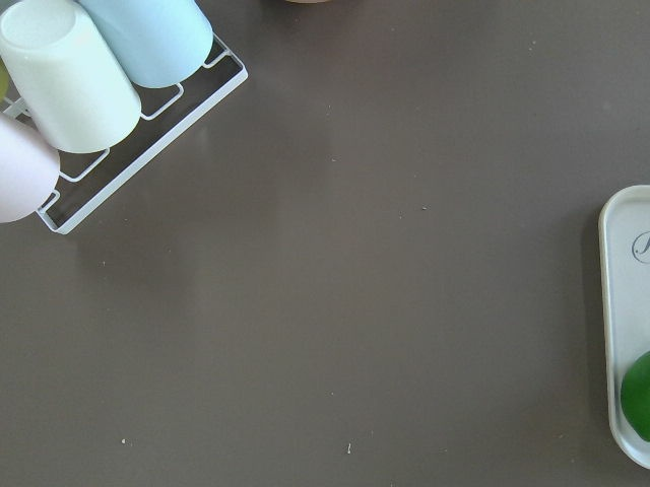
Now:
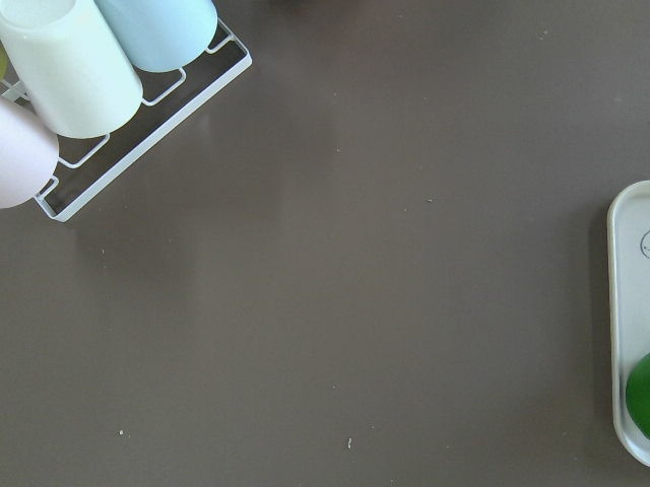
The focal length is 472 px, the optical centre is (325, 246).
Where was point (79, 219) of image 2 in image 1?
[80, 232]
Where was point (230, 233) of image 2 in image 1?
[228, 244]
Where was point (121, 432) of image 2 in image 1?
[123, 442]
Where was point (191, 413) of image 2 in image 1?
[192, 422]
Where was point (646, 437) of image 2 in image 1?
[642, 439]
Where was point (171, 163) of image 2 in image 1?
[169, 176]
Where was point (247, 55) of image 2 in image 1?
[243, 69]
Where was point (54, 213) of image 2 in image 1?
[55, 226]
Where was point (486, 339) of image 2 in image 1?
[482, 344]
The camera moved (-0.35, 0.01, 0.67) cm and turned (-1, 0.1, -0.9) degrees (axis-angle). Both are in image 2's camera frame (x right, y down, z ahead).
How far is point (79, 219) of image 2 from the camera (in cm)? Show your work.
Match in image 1: (80, 232)
Lens distortion: small
Without the rotation = (80, 232) rotated by (1, -0.1, 0.9) degrees = (79, 220)
Shift in y = 220 − 219 = 1 px, too small to triangulate
Depth ≈ 41.9 cm
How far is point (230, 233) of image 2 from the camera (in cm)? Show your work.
Match in image 1: (228, 244)
Lens distortion: small
Without the rotation = (228, 244) rotated by (1, -0.1, 0.9) degrees = (227, 234)
Shift in x = 227 − 230 = -3 px, too small to triangulate
Depth ≈ 40.8 cm
